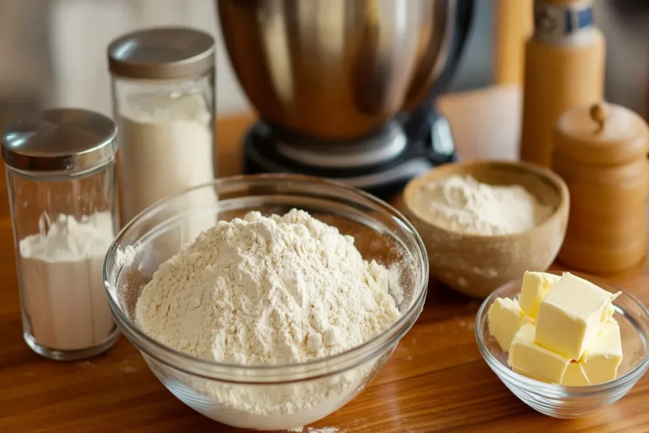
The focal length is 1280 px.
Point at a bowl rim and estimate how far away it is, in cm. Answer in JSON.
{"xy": [277, 368], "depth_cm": 82.2}
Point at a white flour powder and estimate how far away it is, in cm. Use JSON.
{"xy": [270, 311], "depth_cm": 86.4}
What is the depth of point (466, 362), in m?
0.97
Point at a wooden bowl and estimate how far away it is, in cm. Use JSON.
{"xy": [487, 250], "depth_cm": 98.8}
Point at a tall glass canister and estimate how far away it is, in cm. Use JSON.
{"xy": [164, 119], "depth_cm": 102.7}
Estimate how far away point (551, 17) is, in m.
1.12
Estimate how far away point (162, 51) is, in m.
1.03
